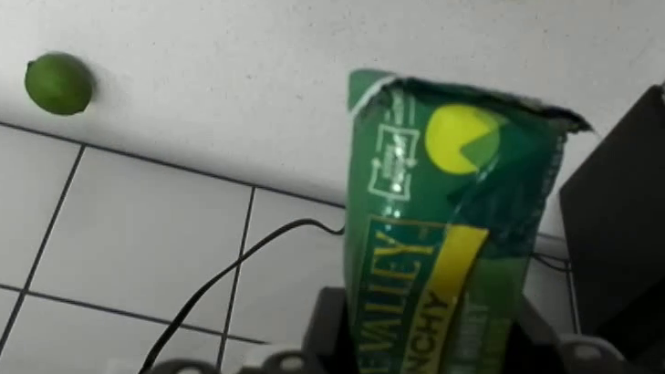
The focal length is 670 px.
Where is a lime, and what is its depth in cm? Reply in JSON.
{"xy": [60, 83], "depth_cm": 65.2}
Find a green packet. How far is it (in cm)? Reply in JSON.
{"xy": [444, 270], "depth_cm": 13.4}
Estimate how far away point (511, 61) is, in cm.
61.5
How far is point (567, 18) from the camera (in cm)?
57.1
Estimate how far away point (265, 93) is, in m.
0.680
